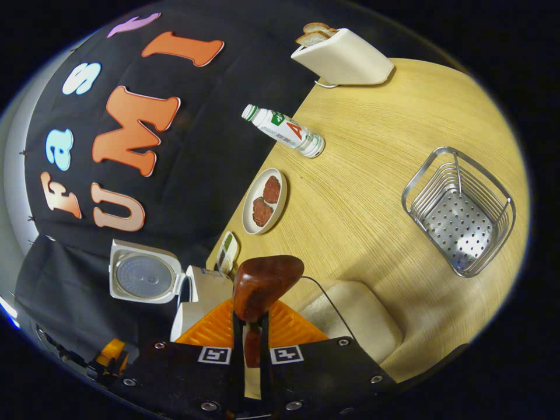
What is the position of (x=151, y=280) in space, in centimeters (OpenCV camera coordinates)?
(-42.0, 27.2, 47.6)

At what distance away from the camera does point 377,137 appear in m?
0.286

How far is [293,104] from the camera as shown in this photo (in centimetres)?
60.4

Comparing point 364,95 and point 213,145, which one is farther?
point 213,145

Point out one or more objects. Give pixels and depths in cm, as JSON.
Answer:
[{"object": "dark brown wooden spoon", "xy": [264, 283], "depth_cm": 7.8}]

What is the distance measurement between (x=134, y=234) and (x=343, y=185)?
0.984 m

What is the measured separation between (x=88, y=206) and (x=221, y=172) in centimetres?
69.8

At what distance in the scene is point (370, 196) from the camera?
10.83 inches

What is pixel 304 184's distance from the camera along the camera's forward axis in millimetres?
440

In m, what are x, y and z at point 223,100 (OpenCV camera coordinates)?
(-0.178, -0.435, 0.523)

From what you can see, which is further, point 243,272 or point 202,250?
point 202,250

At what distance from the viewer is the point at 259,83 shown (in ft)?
1.683

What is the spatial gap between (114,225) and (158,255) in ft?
1.735

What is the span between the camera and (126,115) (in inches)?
16.07

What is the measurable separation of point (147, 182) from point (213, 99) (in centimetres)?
45.6

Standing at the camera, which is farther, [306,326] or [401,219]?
[401,219]

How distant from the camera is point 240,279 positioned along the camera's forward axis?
0.081m

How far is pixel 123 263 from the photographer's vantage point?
0.374m
